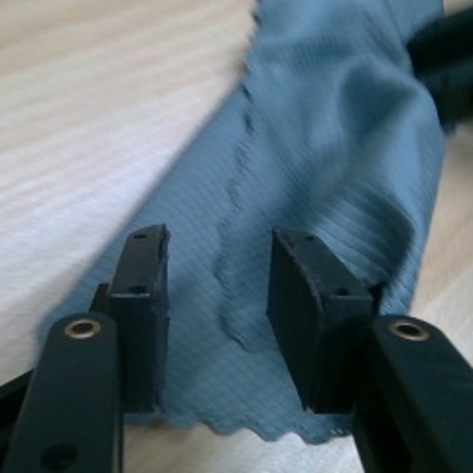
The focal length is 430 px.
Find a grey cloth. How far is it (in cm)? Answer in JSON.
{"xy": [314, 152], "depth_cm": 15.5}
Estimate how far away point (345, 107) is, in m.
0.168
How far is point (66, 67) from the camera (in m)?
0.154
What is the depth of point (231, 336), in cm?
11.0
